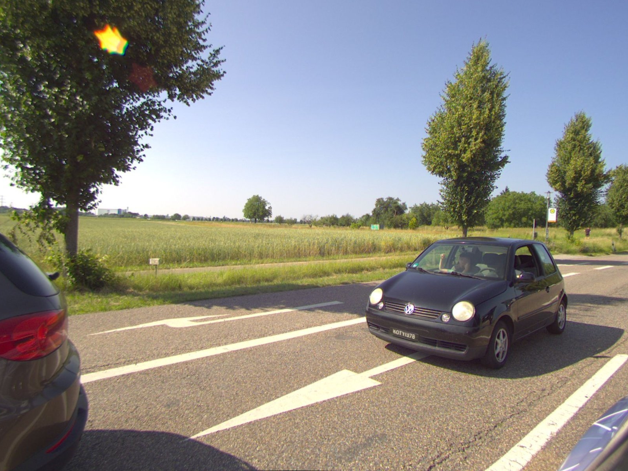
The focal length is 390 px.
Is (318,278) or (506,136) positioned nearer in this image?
(318,278)

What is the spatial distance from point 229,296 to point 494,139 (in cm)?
1654

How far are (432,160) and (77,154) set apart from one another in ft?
60.1

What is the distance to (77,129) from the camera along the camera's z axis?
24.1ft

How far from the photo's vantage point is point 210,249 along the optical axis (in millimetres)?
17172

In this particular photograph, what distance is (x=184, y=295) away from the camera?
8454 millimetres

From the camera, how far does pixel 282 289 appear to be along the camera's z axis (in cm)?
979

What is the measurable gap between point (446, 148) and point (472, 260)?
50.6 feet

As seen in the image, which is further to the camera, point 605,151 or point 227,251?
point 605,151

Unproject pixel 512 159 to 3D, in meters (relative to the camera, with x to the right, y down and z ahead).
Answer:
(10.82, -3.96, 21.88)

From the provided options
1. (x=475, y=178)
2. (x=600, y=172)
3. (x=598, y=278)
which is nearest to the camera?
(x=598, y=278)

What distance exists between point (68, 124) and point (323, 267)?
30.5 ft

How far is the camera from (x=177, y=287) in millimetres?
10193

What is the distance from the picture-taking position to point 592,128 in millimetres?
34769

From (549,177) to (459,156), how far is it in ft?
71.6

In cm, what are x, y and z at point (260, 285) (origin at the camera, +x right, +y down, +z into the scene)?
(-149, 132, 1072)

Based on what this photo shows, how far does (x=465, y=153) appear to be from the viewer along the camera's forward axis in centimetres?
1970

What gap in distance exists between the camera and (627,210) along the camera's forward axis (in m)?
48.3

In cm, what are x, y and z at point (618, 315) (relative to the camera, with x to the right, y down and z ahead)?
(556, 141, 746)

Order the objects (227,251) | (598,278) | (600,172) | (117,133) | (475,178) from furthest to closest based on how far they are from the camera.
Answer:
(600,172)
(475,178)
(227,251)
(598,278)
(117,133)

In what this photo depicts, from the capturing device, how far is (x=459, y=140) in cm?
2018

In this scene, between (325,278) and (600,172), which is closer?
(325,278)

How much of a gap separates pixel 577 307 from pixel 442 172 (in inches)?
565
